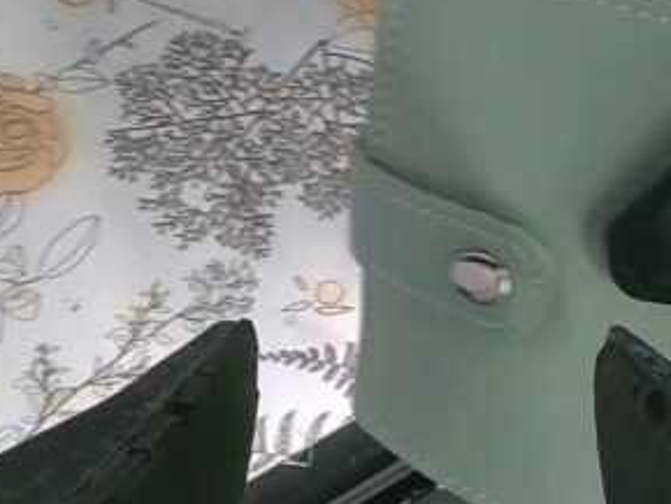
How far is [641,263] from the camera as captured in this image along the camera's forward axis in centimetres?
14.3

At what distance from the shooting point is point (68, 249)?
25.7 cm

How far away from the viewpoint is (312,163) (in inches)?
10.26

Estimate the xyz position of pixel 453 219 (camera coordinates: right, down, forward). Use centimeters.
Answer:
(1.9, -0.5, 16.0)

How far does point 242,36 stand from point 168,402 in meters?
0.152

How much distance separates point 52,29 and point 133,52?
1.9 cm

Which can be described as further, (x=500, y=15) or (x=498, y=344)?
(x=498, y=344)

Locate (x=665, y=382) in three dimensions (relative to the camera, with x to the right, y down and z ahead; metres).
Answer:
(0.039, 0.015, 0.114)

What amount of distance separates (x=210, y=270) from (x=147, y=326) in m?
0.022

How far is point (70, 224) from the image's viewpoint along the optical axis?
0.255 metres

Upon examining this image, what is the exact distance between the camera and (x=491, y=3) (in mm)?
142

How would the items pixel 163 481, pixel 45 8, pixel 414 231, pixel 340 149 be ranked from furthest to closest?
pixel 340 149 → pixel 45 8 → pixel 414 231 → pixel 163 481

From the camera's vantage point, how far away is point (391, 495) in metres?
0.300

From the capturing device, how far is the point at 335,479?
297 millimetres

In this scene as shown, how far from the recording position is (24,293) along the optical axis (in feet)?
0.850

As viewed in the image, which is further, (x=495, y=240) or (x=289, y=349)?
(x=289, y=349)

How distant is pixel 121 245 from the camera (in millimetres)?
259

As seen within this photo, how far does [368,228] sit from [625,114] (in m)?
0.051

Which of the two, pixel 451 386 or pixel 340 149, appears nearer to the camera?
pixel 451 386

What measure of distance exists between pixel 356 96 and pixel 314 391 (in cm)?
8.4

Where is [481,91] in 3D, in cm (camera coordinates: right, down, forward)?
(2.2, -2.4, 14.9)

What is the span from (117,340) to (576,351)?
144 millimetres

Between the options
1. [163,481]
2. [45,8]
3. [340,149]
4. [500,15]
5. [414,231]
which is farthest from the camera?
[340,149]
